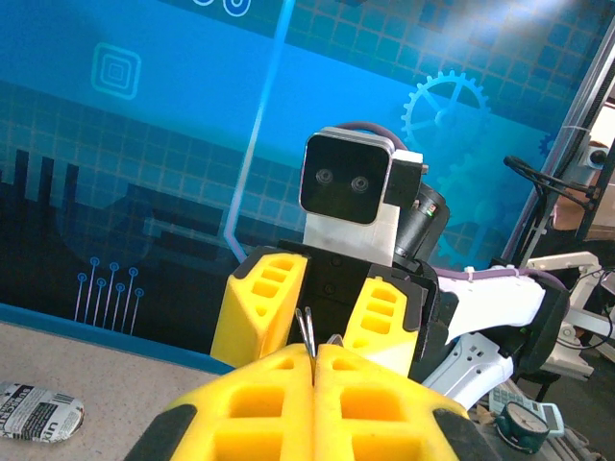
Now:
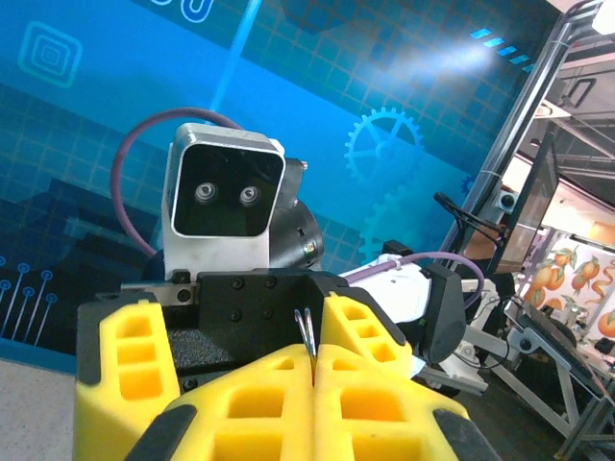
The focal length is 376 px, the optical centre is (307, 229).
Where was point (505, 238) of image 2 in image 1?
[596, 199]
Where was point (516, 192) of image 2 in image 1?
[606, 147]
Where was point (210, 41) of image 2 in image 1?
[254, 32]
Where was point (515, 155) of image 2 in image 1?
[605, 103]
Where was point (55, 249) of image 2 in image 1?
[137, 248]
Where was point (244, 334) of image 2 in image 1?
moved
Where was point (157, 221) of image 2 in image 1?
[222, 215]
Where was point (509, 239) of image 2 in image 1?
[601, 200]
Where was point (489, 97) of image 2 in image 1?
[567, 40]
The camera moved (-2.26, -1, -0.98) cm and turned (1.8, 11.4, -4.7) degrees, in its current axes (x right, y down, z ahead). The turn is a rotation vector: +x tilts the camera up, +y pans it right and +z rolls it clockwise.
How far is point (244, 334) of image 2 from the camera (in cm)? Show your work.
In image 1: it moved, so can't triangulate
Depth by eye ~ 17.3 cm
